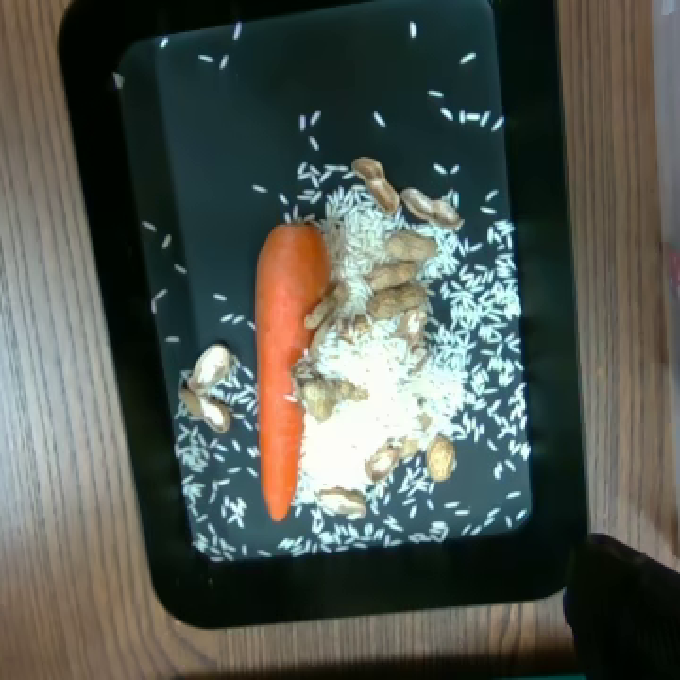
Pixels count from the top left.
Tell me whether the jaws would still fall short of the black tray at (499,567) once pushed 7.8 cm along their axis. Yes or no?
Yes

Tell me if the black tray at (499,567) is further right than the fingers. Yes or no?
Yes

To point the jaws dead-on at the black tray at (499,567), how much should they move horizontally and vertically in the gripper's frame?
Right: 0.107 m and down: 0.155 m

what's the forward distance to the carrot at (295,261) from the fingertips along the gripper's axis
Approximately 0.173 m

